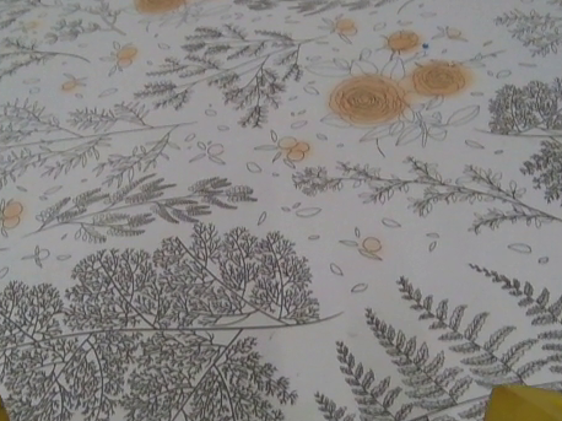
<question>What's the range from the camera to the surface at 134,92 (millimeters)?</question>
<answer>around 282mm</answer>
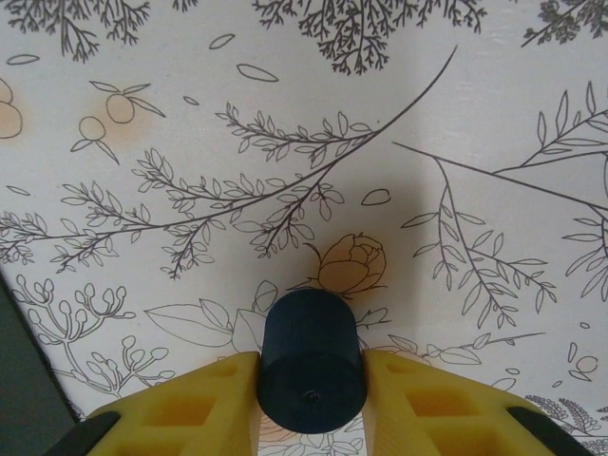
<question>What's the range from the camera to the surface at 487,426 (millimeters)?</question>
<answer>around 59mm</answer>
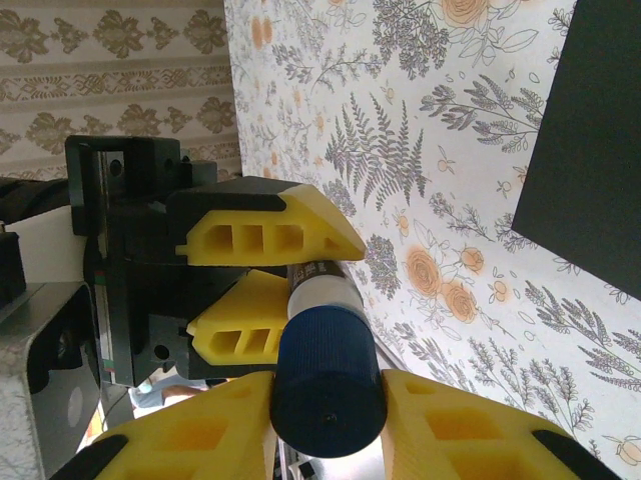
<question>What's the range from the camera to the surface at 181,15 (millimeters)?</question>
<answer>around 642mm</answer>
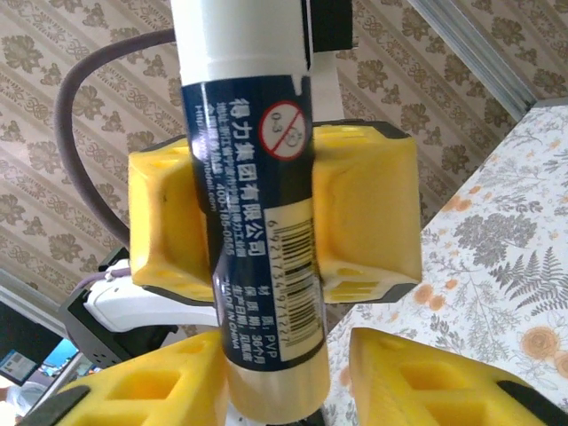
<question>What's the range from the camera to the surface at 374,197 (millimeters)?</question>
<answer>around 65mm</answer>
